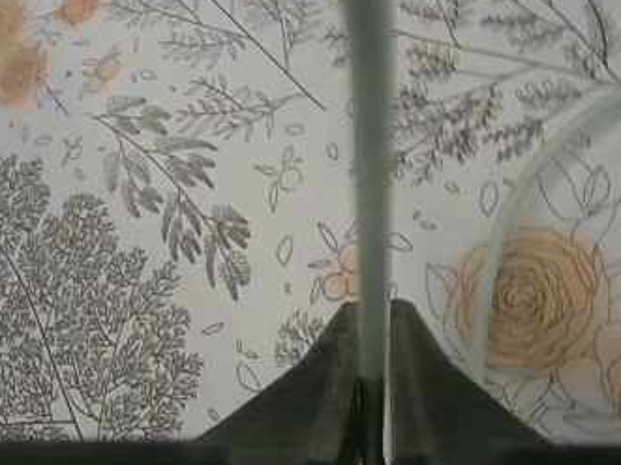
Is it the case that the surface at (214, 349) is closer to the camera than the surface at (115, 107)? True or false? true
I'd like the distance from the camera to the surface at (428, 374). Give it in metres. 0.10
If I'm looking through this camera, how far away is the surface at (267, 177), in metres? 0.24
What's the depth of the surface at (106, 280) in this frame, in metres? 0.25
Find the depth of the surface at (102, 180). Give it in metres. 0.27
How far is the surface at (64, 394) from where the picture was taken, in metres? 0.24
